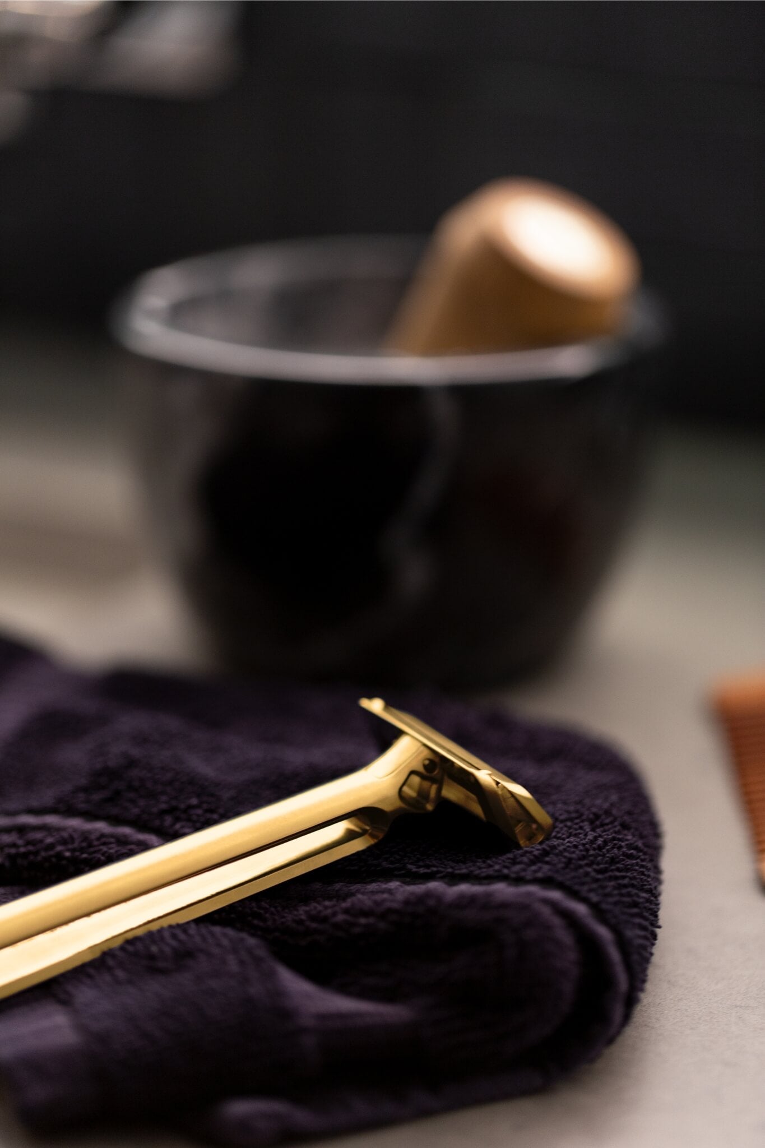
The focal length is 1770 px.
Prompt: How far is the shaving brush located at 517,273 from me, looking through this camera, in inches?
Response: I'd estimate 14.1 in.

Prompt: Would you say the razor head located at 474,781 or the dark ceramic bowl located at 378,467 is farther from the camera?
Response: I think the dark ceramic bowl.

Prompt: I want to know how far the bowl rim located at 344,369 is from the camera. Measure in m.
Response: Its depth is about 0.340 m.

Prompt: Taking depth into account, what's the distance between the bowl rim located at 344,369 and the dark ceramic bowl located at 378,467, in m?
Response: Roughly 0.020 m in a straight line.

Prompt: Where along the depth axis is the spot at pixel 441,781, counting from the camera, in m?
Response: Maybe 0.268 m.

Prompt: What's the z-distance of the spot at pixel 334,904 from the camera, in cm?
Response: Approximately 26.3 cm.

